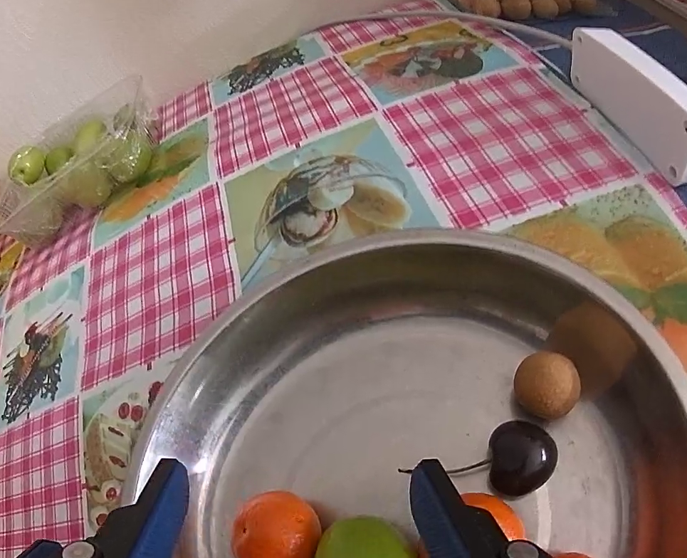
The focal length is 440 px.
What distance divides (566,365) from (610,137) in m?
0.167

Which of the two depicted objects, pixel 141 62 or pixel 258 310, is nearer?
pixel 258 310

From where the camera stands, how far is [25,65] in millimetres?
329

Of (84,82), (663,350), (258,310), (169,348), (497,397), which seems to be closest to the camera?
(663,350)

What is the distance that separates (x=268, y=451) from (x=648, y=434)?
158 millimetres

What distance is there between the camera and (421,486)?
3.92 inches

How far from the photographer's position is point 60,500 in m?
0.194

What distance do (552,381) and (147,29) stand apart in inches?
17.67

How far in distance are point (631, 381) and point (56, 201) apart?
1.334ft

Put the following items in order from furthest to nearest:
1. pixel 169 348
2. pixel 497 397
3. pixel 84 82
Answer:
pixel 84 82 → pixel 169 348 → pixel 497 397

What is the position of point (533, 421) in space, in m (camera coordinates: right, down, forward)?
(0.077, 0.053, 0.154)

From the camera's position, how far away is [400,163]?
25.2 centimetres

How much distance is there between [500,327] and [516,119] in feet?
0.487

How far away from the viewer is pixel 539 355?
15.0 cm

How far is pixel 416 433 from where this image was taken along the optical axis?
16.6 centimetres

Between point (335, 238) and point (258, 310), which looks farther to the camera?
point (335, 238)

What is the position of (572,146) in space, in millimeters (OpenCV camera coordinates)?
(136, -83, 226)

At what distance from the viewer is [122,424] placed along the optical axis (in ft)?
0.687

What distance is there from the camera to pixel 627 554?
0.111m

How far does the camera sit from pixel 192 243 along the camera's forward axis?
27.0 cm

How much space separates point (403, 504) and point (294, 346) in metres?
0.084

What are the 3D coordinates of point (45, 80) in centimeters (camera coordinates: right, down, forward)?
(-30.0, -22.9, 35.0)

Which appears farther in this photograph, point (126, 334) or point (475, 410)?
point (126, 334)
